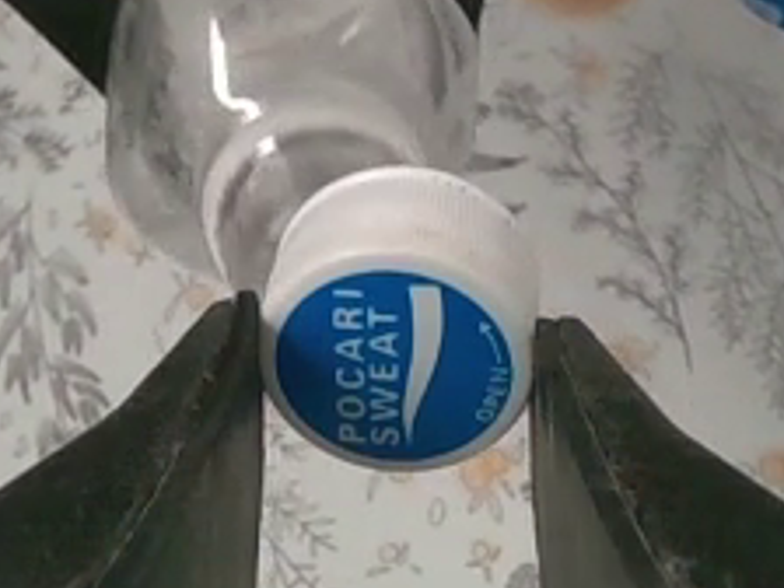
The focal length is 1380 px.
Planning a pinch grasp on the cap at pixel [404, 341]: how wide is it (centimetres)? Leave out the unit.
2.7
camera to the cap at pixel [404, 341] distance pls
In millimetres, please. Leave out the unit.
138
